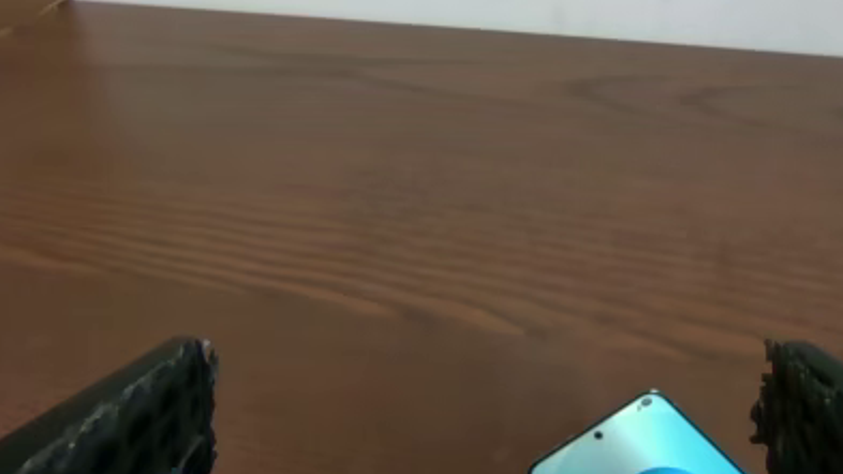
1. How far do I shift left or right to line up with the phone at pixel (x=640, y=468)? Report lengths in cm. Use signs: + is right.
+5.7
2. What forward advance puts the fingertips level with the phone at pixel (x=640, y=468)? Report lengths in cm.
10.3
